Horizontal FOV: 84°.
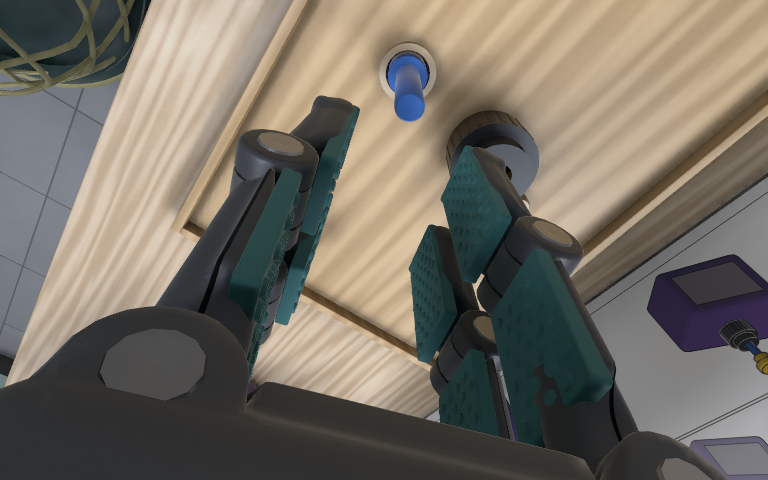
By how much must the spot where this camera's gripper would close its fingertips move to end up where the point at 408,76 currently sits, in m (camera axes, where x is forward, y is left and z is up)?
(0.058, -0.010, 0.066)

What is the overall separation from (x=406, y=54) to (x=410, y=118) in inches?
2.55

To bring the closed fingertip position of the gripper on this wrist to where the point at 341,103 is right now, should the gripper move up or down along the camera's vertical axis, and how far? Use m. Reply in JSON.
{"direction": "up", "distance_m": 0.033}

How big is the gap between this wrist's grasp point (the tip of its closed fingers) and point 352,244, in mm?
162

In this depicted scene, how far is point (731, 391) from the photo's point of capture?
0.245 m

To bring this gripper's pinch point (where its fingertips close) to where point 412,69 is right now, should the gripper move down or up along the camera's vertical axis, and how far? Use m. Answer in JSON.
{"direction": "up", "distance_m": 0.075}

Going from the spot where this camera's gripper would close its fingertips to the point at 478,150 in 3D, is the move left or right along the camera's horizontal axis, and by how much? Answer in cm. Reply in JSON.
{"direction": "right", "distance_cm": 2.8}

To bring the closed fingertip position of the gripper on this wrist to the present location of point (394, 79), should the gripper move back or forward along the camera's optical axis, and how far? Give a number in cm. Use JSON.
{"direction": "forward", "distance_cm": 8.8}

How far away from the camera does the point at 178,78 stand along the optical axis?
0.793 feet

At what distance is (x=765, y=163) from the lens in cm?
25.6

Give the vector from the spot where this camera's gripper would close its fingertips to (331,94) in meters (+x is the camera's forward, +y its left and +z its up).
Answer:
(0.109, 0.030, 0.075)

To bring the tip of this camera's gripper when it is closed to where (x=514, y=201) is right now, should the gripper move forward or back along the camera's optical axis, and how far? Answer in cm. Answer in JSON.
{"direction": "back", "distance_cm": 2.5}

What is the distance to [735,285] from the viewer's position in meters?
0.254

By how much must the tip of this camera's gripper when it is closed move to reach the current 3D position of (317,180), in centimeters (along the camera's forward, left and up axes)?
(-3.6, 1.5, 0.7)

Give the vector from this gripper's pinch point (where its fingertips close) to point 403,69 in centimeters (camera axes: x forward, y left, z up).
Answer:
(7.5, -0.9, 7.5)

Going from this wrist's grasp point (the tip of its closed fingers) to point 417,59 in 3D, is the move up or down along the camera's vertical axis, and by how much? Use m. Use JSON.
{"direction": "up", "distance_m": 0.083}

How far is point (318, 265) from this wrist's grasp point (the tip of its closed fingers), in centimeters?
17.8

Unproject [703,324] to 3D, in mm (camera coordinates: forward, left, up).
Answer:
(261, -194, -51)
